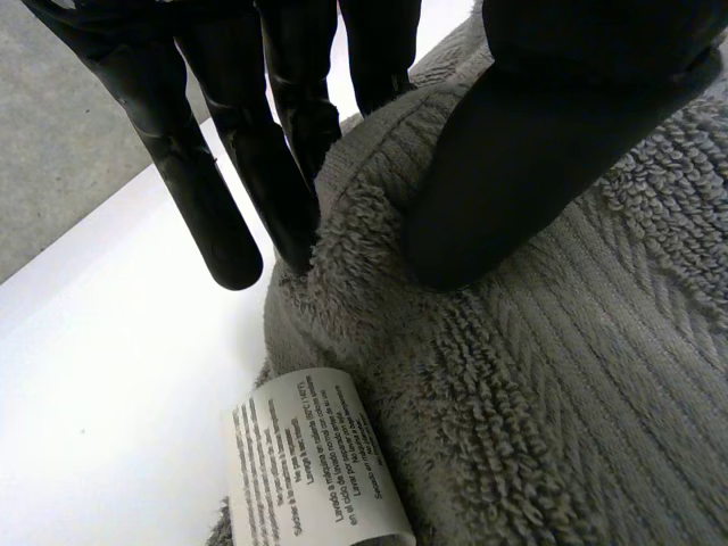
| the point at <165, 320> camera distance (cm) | 32.1 |
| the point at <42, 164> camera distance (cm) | 50.6 |
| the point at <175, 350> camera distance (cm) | 29.5 |
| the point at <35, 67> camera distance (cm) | 47.8 |
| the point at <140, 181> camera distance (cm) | 54.3 |
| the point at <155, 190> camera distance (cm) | 49.9 |
